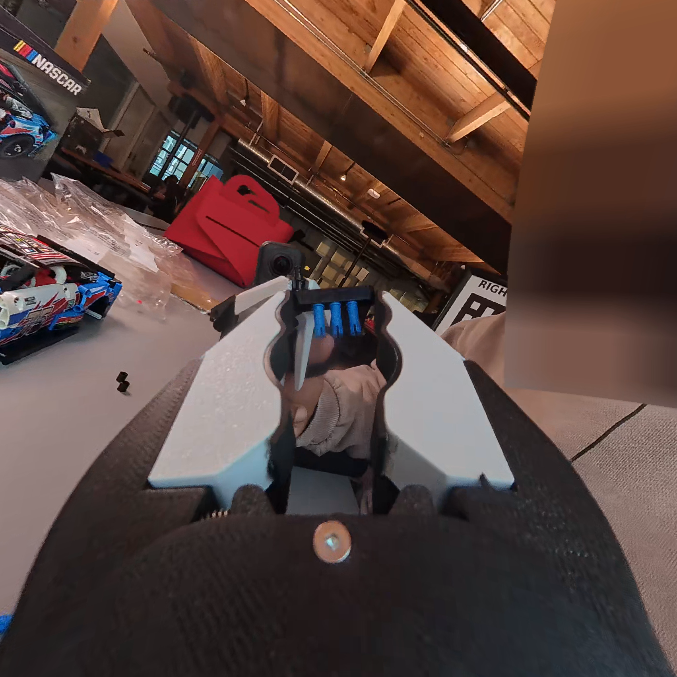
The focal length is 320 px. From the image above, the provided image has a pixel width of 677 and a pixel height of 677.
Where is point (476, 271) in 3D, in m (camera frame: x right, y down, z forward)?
(0.373, -0.185, 0.857)

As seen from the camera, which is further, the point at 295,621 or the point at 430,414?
the point at 430,414

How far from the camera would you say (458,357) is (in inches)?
3.74

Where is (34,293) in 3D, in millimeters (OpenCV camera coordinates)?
(-250, -38, 259)

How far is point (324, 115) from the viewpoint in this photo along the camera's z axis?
3669mm

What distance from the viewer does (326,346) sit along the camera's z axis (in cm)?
22.2

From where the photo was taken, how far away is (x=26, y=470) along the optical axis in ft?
0.604

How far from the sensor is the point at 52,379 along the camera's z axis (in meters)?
0.256

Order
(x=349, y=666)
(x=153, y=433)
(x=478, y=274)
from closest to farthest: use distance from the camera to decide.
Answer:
(x=349, y=666)
(x=153, y=433)
(x=478, y=274)

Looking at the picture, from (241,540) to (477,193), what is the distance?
15.463 ft

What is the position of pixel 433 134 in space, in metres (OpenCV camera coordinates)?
(1.158, -2.489, 3.764)

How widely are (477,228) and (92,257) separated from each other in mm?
4701

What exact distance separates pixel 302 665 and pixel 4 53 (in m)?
0.705

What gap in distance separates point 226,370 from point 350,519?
52mm

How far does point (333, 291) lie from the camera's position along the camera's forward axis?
14.7cm

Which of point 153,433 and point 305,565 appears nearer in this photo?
point 305,565

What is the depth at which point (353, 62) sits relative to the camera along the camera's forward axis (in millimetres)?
3354

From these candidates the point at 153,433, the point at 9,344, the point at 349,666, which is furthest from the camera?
the point at 9,344

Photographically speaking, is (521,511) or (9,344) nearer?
(521,511)

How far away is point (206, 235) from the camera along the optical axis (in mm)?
964

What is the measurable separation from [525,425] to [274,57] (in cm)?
465.1

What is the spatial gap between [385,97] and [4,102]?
412.3 cm

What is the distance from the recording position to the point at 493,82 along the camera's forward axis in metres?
2.443
